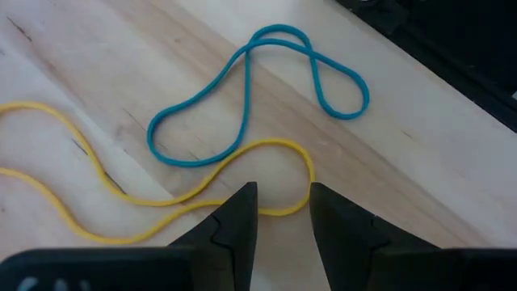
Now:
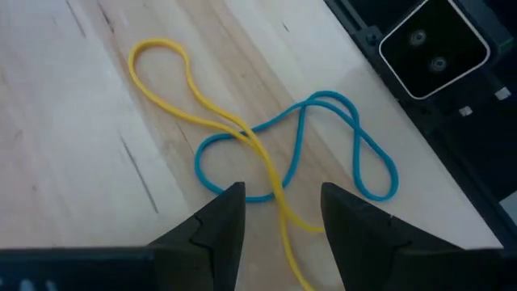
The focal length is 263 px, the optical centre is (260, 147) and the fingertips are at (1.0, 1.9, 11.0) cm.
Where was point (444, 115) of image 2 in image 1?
[408, 9]
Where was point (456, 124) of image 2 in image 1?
[422, 13]
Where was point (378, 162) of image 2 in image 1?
[343, 79]
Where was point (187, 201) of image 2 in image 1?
[157, 182]
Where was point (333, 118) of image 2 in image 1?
[282, 51]
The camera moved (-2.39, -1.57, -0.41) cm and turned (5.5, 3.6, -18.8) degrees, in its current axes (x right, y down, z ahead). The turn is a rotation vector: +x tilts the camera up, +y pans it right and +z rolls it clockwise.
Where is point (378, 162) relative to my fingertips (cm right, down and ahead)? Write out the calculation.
Same point in image 1: (343, 79)
Lens distortion: small
Without the rotation = (343, 79) rotated by (-5.5, -3.6, 18.8) degrees = (337, 132)
Shift in x = 337 − 378 = -41 px
Pixels from centre = 337 − 260 = 77 px
Depth = (focal length × move right − pixels from centre × move ahead) / shift = (263 × (-2.39) − 77 × (-0.41)) / (-41) = (-628.57 − (-31.57)) / (-41) = -597 / (-41) = 14.6 cm
Right of the camera = (x − centre x) × depth / focal length = (378 − 260) × 14.6 / 263 = 6.6 cm
Down from the camera = (y − centre y) × depth / focal length = (162 − 147) × 14.6 / 263 = 0.8 cm
From the fingertips = (right, down, depth) − fingertips = (6.6, 0.8, 14.6) − (1.0, 1.9, 11.0) = (5.6, -1.1, 3.6) cm
Would closing now pinch that exact spot? no
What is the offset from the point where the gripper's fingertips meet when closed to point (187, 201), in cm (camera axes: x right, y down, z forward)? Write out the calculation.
Same point in image 1: (157, 182)
Lens distortion: small
Without the rotation = (157, 182) rotated by (-5.5, -3.6, 18.8) degrees = (126, 169)
Shift in x = 126 − 187 = -61 px
Pixels from centre = 126 − 260 = -134 px
Depth = (focal length × move right − pixels from centre × move ahead) / shift = (263 × (-2.39) − (-134) × (-0.41)) / (-61) = (-628.57 − 54.94) / (-61) = -683.51 / (-61) = 11.2 cm
Right of the camera = (x − centre x) × depth / focal length = (187 − 260) × 11.2 / 263 = -3.1 cm
Down from the camera = (y − centre y) × depth / focal length = (201 − 147) × 11.2 / 263 = 2.3 cm
From the fingertips = (right, down, depth) − fingertips = (-3.1, 2.3, 11.2) − (1.0, 1.9, 11.0) = (-4.1, 0.4, 0.2) cm
Would closing now pinch that exact spot? maybe
